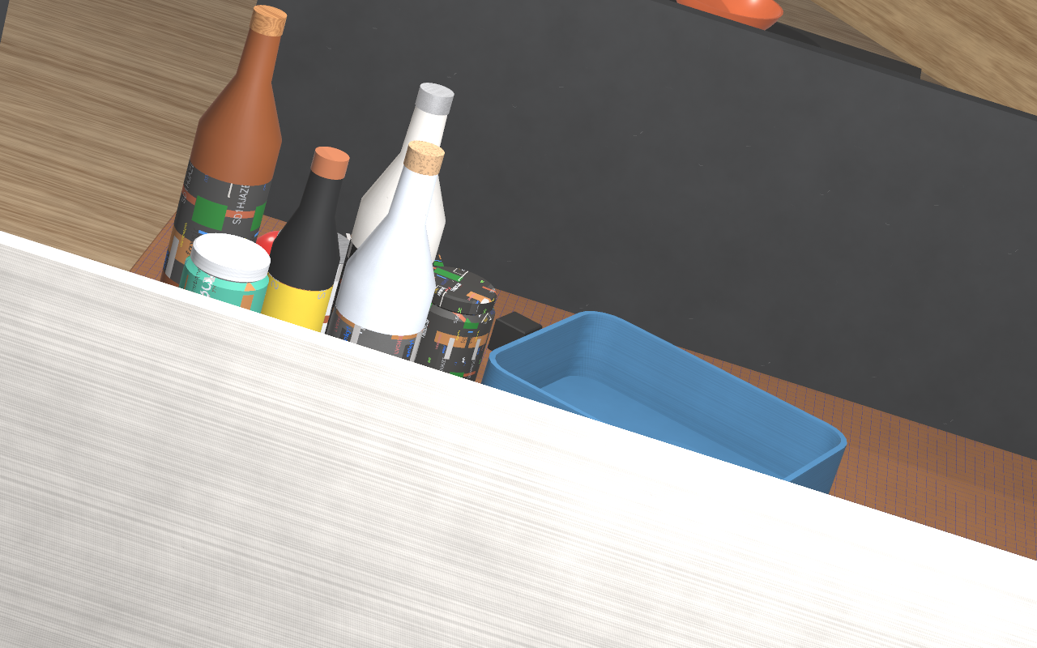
> I want to know how far the surface at x=534, y=500 is from the camera. Answer in metres. Answer in JSON.
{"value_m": 1.92}
> Estimate the distance from the camera to the jar @ x=457, y=323. Answer in metres. Answer in JSON.
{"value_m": 2.51}
> what depth is the surface at x=222, y=207 at
Answer in metres. Answer in JSON.
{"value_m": 2.47}
> depth from camera for the bottle @ x=232, y=151
Answer in metres. Answer in JSON.
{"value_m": 2.45}
> What's nearer the camera in this picture, the surface at x=748, y=466 or the surface at x=14, y=200? Answer in JSON.
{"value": "surface at x=748, y=466"}
> At what distance from the camera does the surface at x=32, y=136 appear (metres)? Answer in JSON.
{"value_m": 4.57}
